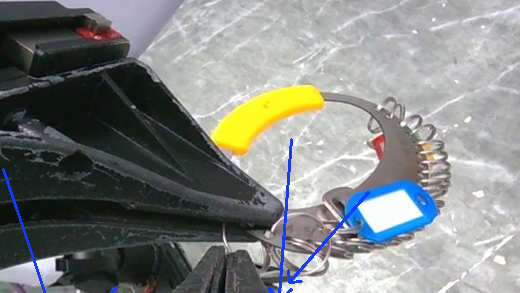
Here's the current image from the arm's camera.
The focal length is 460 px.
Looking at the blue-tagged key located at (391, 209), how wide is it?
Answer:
0.022 metres, roughly.
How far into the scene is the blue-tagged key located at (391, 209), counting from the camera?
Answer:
The blue-tagged key located at (391, 209) sits about 0.183 metres away.
